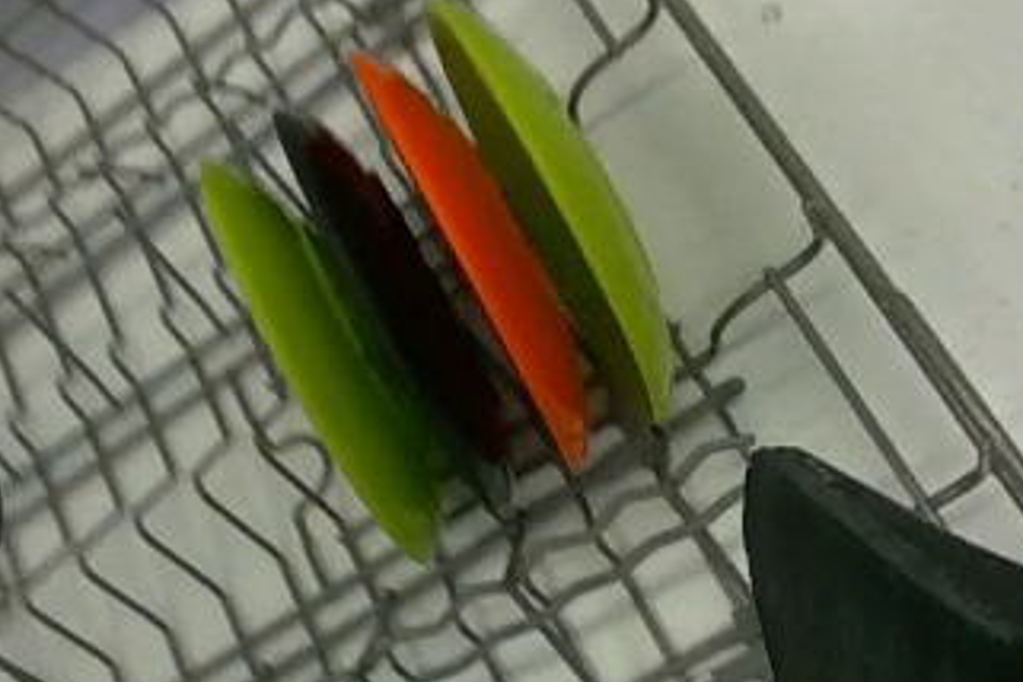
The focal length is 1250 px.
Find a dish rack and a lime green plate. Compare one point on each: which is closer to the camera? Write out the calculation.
Dish rack: at (27, 97), depth ≈ 56.8 cm
Lime green plate: at (326, 355), depth ≈ 34.0 cm
Compare the depths: 34.0 < 56.8
Closer to the camera: lime green plate
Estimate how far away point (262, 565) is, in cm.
48.1
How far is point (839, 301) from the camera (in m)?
0.416
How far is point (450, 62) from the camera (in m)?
0.367
